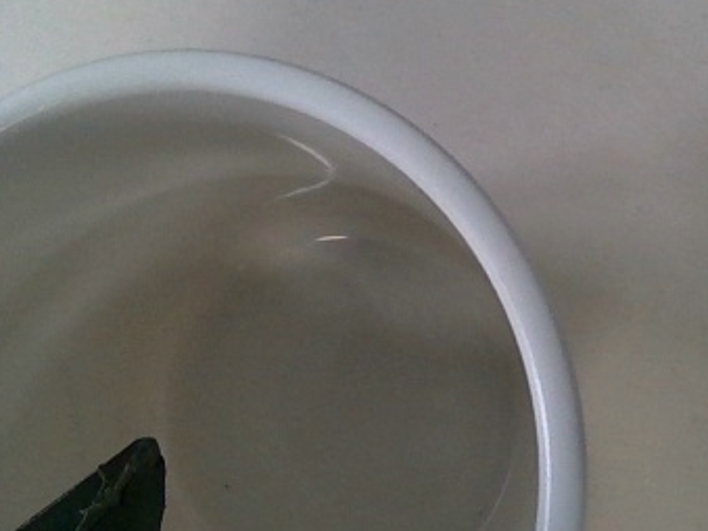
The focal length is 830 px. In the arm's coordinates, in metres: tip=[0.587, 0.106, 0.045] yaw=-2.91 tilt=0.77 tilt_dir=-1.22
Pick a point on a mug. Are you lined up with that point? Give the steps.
Mug: at (331, 235)
Where the gripper would land if it went straight down: (506, 468)
Offset right in the image ≈ -0.039 m
Offset up in the image ≈ 0.049 m
Image right, in the arm's axes = (cos(yaw), sin(yaw)) = (cos(-2.91), sin(-2.91)) = (-0.973, -0.230)
Image up, in the arm's axes = (-sin(yaw), cos(yaw)) = (0.230, -0.973)
Move = offset right · image right + offset up · image up = -0.039 · (-0.973, -0.230) + 0.049 · (0.230, -0.973) = (0.049, -0.039) m
Target = tip + move = (0.587, 0.106) + (0.049, -0.039) = (0.636, 0.067) m
Length of the move = √(0.049² + (-0.039)²) = 0.063 m
Lined up (within 0.02 m)? 0.063 ≥ 0.02, so no
